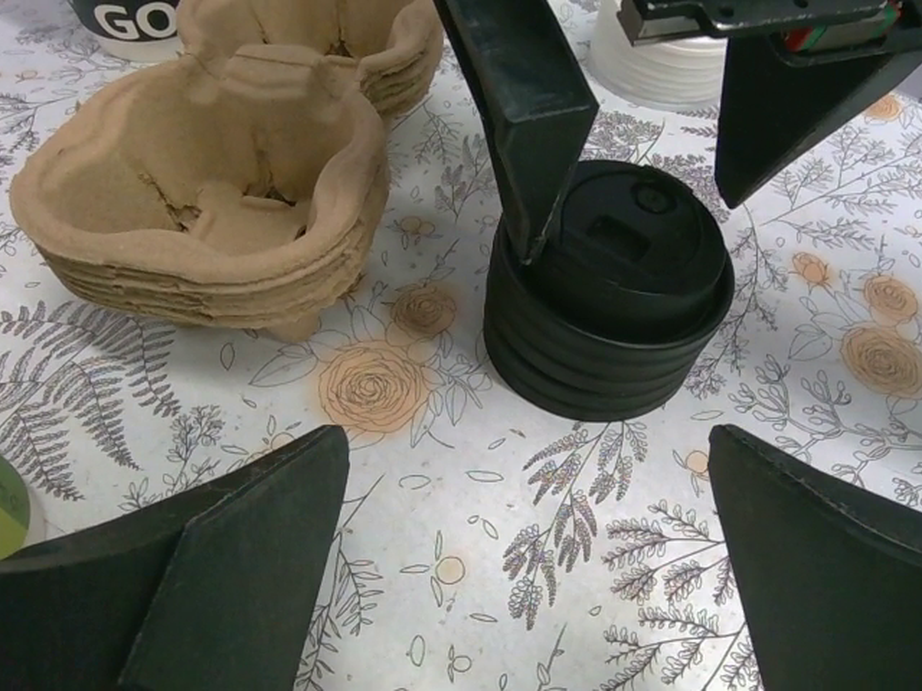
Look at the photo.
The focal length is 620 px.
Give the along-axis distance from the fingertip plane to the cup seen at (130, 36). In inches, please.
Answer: 10.2 inches from the fingertips.
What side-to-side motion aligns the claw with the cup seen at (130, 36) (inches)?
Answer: 8.6 inches to the left or so.
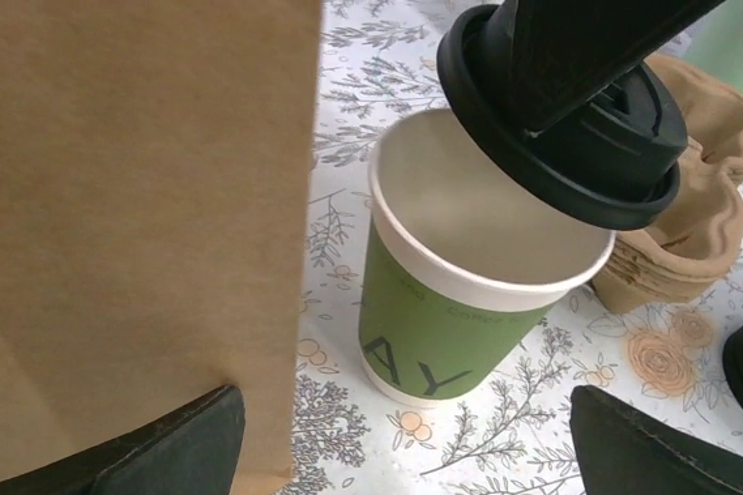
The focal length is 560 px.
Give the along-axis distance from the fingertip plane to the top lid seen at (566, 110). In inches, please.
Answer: 1.9 inches from the fingertips.
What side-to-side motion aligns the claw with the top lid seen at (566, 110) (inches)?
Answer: 1.6 inches to the right or so.
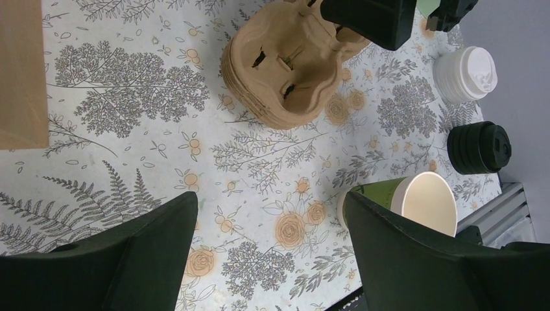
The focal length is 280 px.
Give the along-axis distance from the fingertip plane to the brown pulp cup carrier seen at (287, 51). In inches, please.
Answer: 7.8 inches from the fingertips.
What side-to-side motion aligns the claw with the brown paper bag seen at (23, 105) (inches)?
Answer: 8.0 inches to the left or so.
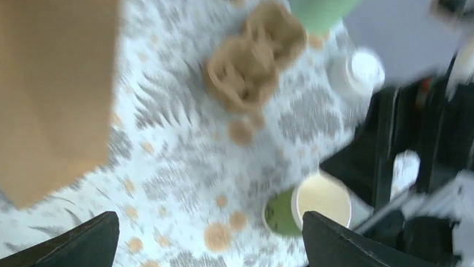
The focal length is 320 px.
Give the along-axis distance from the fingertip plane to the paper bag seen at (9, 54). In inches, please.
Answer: 2.7 inches from the fingertips.
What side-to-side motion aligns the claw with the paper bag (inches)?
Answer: 4.1 inches to the left or so.
